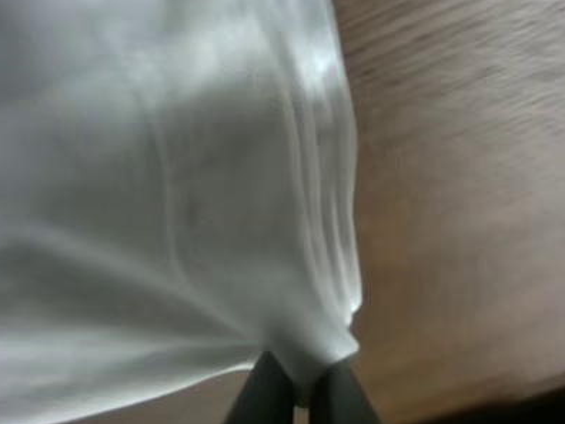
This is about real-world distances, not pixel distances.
A straight line from the spot at [334, 54] to the spot at [281, 204] would be 39 millimetres long.
Between the spot at [281, 204] and the spot at [334, 54], the object deeper in the scene is the spot at [281, 204].
Comparing the spot at [511, 74] with the spot at [477, 236], the object at greater depth is the spot at [477, 236].
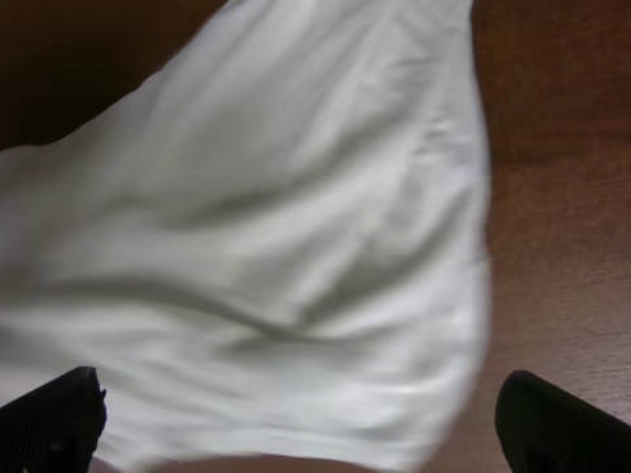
A straight line from the spot at [41, 294] to the spot at [613, 251] would be 386 millimetres long.
Between the spot at [505, 435] and the spot at [502, 283], the object deeper in the scene is the spot at [502, 283].
Comparing the spot at [477, 19] with the spot at [41, 294], the object at greater depth is the spot at [41, 294].
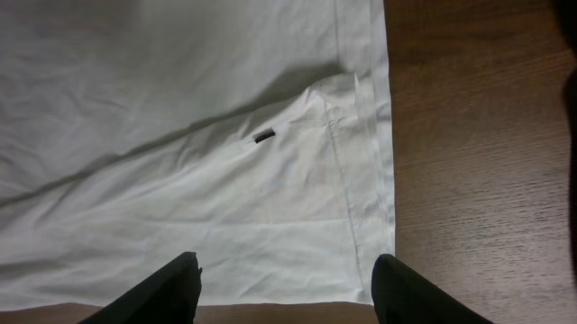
A straight line from the spot at [305, 295] to the spot at [345, 241] would be 65 millimetres long.
Comparing the spot at [227, 208] with the spot at [506, 63], the object at greater depth is the spot at [227, 208].
